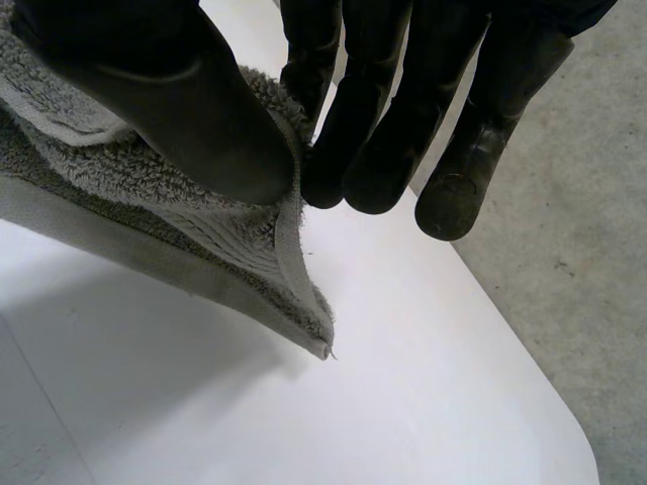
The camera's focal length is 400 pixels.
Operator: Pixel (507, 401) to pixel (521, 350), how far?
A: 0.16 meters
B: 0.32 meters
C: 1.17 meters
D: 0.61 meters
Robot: A
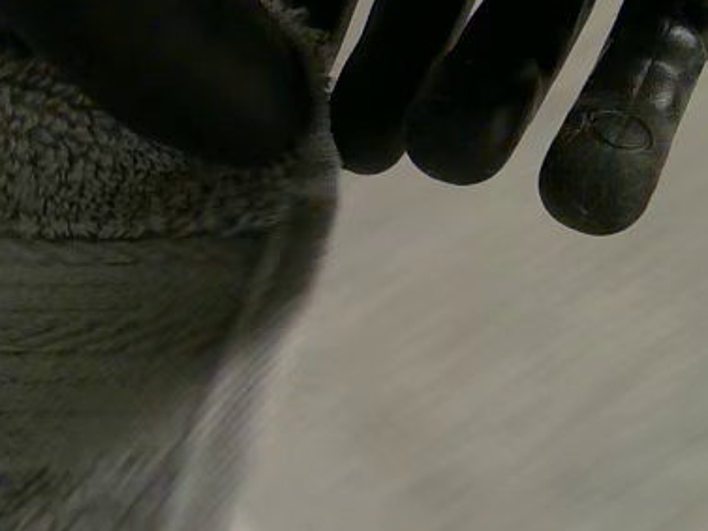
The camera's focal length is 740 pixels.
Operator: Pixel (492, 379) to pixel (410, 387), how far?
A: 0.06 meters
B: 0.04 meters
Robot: A
